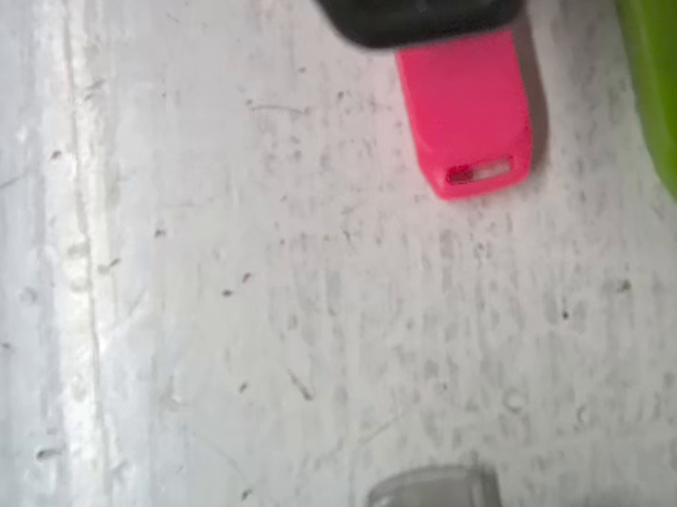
In camera coordinates, the spot at pixel [345, 211] has a depth of 10 cm.
The spot at pixel [625, 428] lies at roughly 10 cm from the camera.
The spot at pixel [92, 202] has a depth from the camera of 11 cm.
Measured from the camera, the spot at pixel [106, 127] is 11 cm away.
The spot at pixel [55, 139] and the spot at pixel [206, 450] sit about 5 cm from each other.
